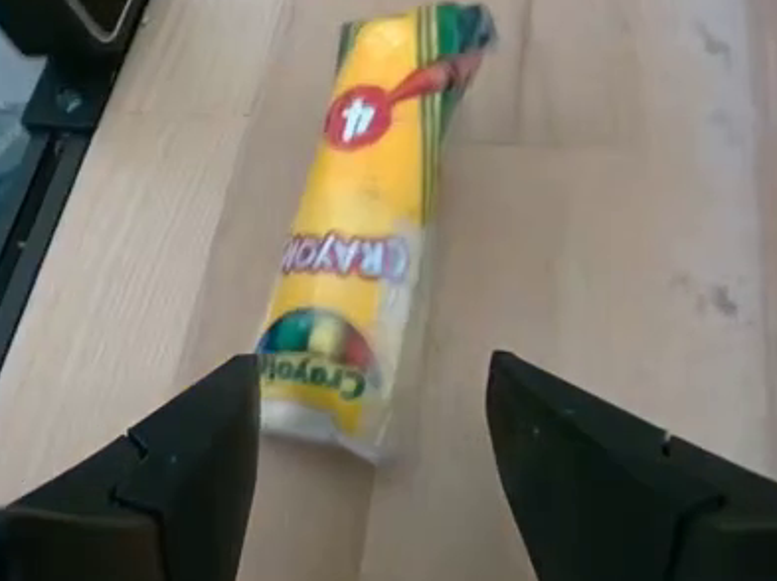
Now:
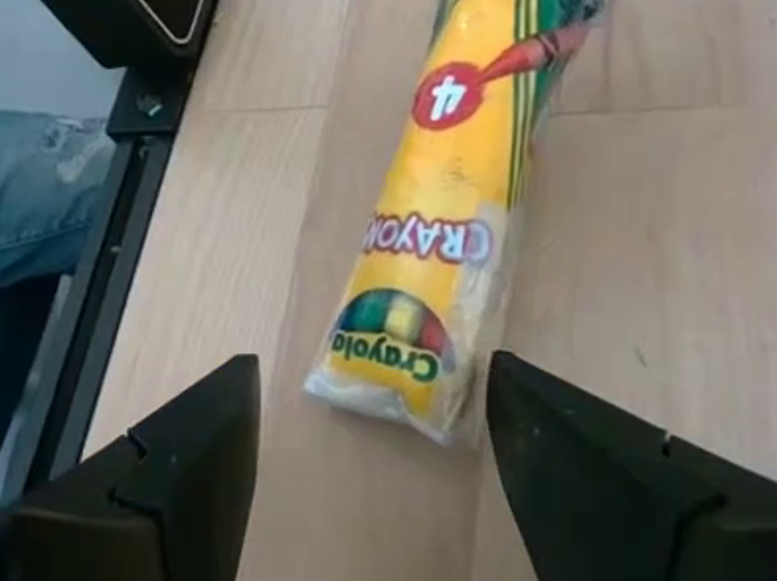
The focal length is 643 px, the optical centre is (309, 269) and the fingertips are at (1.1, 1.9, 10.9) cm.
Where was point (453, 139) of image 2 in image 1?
[365, 159]
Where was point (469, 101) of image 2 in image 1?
[378, 123]
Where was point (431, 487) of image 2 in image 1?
[334, 507]
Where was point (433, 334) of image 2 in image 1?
[358, 351]
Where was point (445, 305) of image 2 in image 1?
[368, 321]
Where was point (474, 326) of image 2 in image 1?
[397, 342]
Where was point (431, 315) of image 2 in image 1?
[355, 332]
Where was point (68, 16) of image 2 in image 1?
out of view
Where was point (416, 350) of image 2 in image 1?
[341, 368]
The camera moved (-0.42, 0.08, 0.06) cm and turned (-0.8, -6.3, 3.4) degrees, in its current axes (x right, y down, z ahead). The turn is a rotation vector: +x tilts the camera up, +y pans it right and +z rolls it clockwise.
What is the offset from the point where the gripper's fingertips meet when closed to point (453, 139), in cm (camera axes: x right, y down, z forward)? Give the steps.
Same point in image 1: (365, 159)
Lens distortion: small
Corrected for the turn = (365, 159) rotated by (0.8, 6.3, -3.4) degrees = (430, 143)
Parallax in x = 430 - 453 = -23 px
Pixels from centre = 430 - 309 = 121 px
Depth = (focal length * move right - pixels from centre * move ahead) / parallax = (643 * (-0.42) - 121 * 0.06) / (-23) = (-270.06 - 7.26) / (-23) = -277.32 / (-23) = 12.1 cm
Right of the camera = (x - centre x) * depth / focal length = (453 - 309) * 12.1 / 643 = 2.7 cm
Down from the camera = (y - centre y) * depth / focal length = (139 - 269) * 12.1 / 643 = -2.4 cm
From the fingertips = (right, down, depth) - fingertips = (2.7, -2.4, 12.1) - (1.1, 1.9, 10.9) = (1.6, -4.3, 1.2) cm
Would closing now pinch that exact spot? no
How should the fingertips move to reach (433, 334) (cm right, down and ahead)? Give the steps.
Same point in image 1: (358, 351)
Lens distortion: small
Corrected for the turn = (358, 351) rotated by (0.8, 6.3, -3.4) degrees = (434, 338)
Parallax in y = 338 - 334 = 4 px, too small to triangulate
Depth by eye ≈ 11.0 cm
Right of the camera = (x - centre x) * depth / focal length = (433 - 309) * 11.0 / 643 = 2.1 cm
Down from the camera = (y - centre y) * depth / focal length = (334 - 269) * 11.0 / 643 = 1.1 cm
From the fingertips = (right, down, depth) - fingertips = (2.1, 1.1, 11.0) - (1.1, 1.9, 10.9) = (1.0, -0.8, 0.1) cm
Would closing now pinch that exact spot? yes
